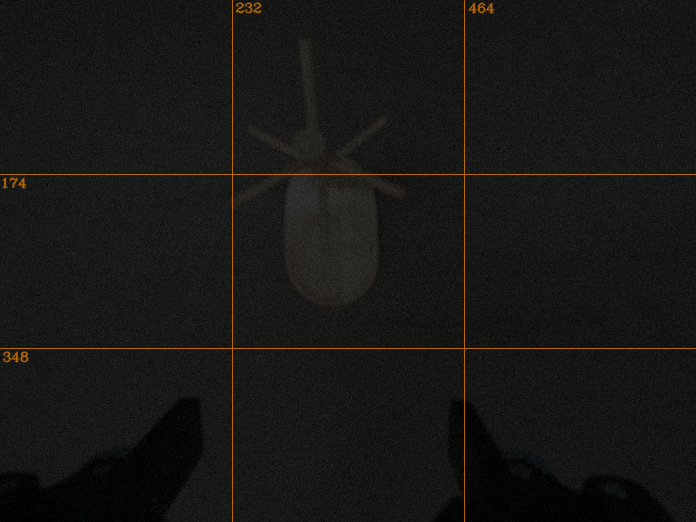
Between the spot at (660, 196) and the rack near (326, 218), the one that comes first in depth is the rack near (326, 218).
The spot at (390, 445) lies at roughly 664 mm from the camera.
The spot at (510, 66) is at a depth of 599 mm.
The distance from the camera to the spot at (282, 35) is 597 mm.
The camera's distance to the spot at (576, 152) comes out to 612 mm.
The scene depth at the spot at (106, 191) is 622 mm.
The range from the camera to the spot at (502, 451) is 664 mm.
